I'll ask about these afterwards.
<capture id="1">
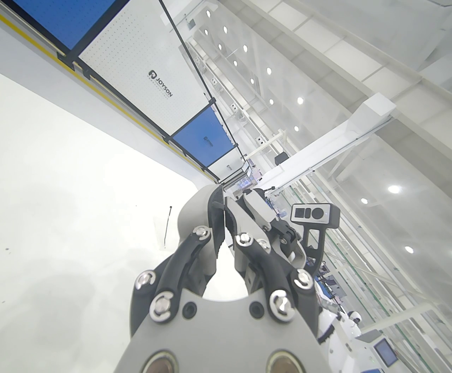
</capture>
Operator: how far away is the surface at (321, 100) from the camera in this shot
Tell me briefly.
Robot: It's roughly 3.71 m from the lens.
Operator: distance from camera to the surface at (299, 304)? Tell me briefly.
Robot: Roughly 0.06 m from the viewpoint.
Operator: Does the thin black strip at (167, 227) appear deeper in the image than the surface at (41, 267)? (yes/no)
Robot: Yes
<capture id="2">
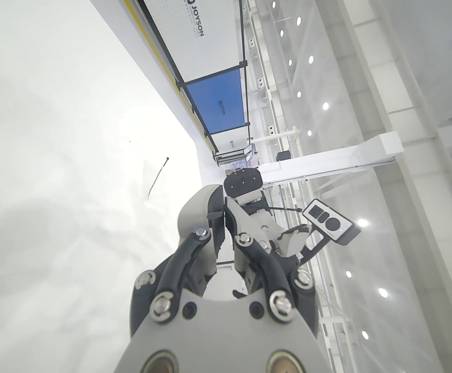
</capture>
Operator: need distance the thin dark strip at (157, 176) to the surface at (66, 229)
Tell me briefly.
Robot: 0.19 m or so.
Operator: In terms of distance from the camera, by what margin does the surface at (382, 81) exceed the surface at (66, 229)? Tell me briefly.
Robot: I'd say 2.70 m.
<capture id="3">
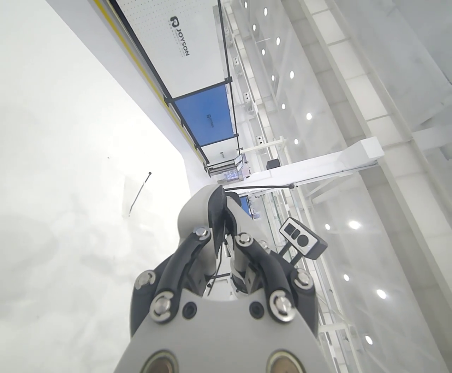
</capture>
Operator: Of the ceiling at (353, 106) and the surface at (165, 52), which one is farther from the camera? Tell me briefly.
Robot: That's the ceiling at (353, 106).
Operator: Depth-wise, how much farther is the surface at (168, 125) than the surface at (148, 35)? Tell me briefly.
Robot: 0.62 m farther.
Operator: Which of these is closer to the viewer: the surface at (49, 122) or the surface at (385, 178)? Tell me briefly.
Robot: The surface at (49, 122) is in front.
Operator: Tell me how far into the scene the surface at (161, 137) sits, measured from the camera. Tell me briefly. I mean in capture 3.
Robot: It's 0.54 m away.
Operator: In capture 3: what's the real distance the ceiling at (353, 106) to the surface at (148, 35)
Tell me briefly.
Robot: Roughly 3.73 m.
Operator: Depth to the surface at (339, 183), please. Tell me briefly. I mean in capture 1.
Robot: 4.55 m from the camera.
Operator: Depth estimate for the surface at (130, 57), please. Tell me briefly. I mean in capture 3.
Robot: Somewhere near 1.55 m.
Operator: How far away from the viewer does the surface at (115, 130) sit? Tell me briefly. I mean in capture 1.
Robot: Looks like 1.52 m.
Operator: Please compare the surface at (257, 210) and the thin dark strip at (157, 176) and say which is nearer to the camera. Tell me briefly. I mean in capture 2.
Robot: Pretty sure it's the surface at (257, 210).
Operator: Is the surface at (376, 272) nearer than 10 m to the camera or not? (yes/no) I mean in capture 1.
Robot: Yes
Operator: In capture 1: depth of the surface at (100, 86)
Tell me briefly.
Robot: It's 1.70 m away.
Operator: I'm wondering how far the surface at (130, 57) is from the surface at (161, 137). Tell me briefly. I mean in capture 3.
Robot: 1.71 m
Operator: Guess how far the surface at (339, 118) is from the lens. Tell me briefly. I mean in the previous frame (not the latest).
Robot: 3.74 m.
